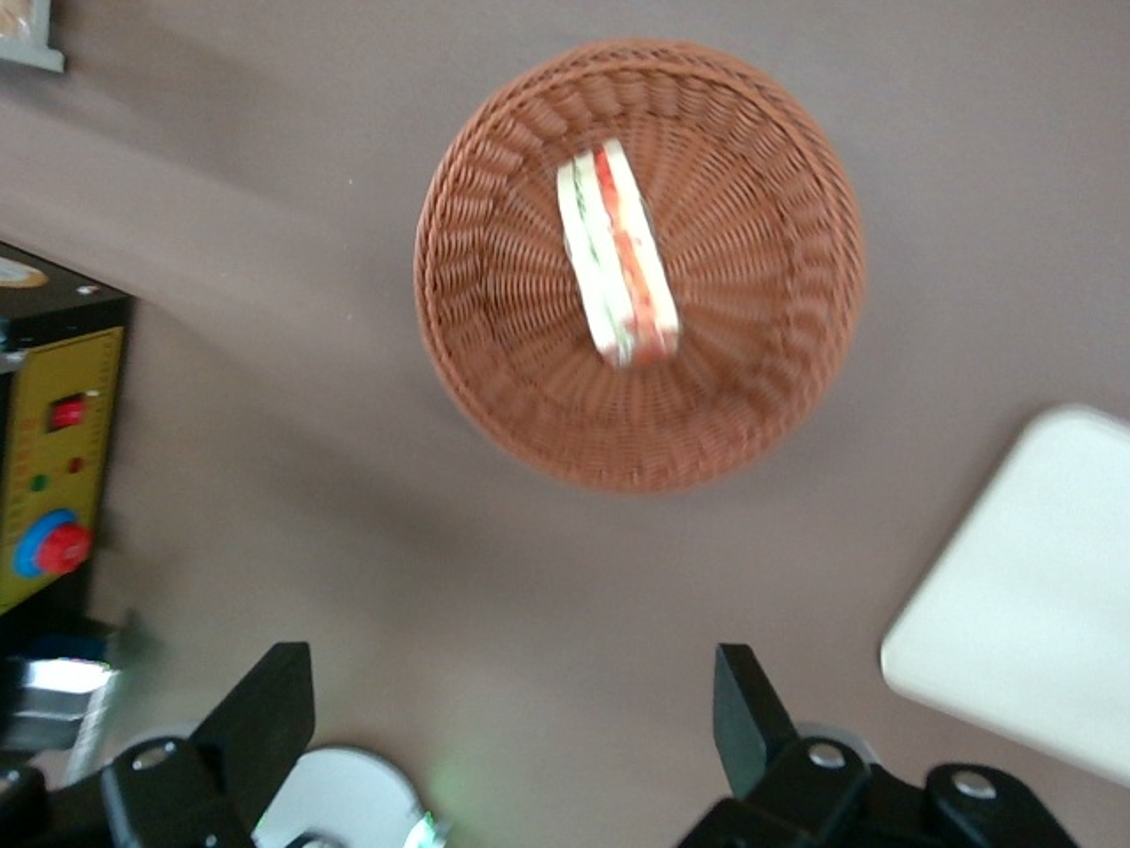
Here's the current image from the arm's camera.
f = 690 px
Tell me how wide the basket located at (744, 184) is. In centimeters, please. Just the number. 29.2
